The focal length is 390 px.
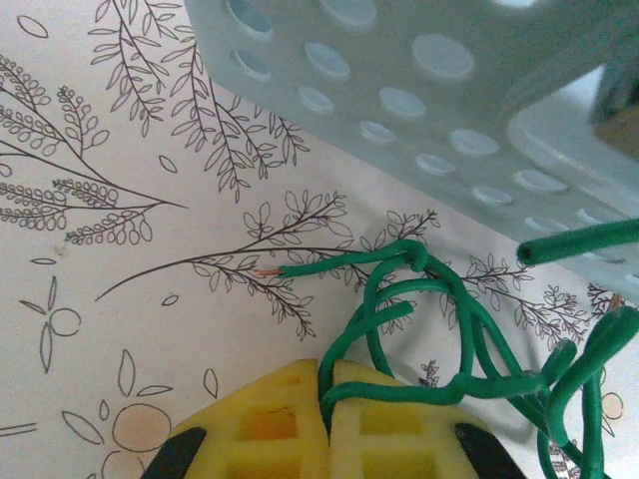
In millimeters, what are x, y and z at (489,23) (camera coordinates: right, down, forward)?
(19, -24, 43)

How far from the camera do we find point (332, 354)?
0.089 metres

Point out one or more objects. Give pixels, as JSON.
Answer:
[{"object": "green cable", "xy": [449, 329]}]

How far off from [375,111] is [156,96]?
0.059 metres

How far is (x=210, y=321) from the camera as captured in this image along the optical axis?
94 mm

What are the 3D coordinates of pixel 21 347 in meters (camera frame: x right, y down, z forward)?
(-0.068, 0.024, 0.087)

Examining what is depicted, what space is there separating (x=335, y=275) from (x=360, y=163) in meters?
0.031

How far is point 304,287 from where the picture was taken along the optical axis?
0.325 ft

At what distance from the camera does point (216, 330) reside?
0.094m

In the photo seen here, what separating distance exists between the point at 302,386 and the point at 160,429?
39mm

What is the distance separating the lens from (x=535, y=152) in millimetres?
56

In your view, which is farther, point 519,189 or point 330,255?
point 330,255

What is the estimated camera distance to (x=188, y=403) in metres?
0.091

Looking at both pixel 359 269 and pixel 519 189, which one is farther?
pixel 359 269

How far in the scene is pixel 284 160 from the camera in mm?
102

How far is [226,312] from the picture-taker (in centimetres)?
9.5

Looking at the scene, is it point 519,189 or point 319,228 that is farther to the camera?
point 319,228

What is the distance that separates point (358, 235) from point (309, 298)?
0.021m
